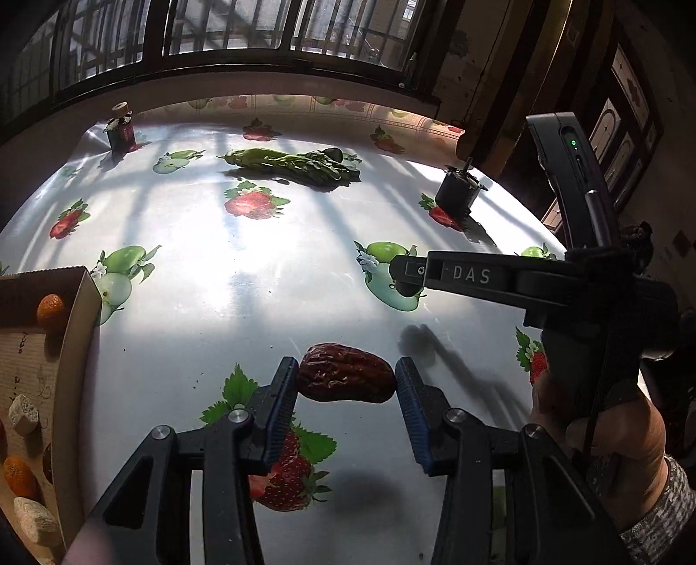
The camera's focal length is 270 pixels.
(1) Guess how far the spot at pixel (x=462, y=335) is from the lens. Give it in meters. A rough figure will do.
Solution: Approx. 0.22 m.
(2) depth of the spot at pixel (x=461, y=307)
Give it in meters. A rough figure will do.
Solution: Approx. 0.25 m.
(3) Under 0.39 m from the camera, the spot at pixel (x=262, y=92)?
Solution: No.
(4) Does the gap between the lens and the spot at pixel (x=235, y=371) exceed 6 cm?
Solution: Yes.
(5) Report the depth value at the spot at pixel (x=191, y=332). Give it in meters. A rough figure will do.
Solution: Approx. 0.17 m.
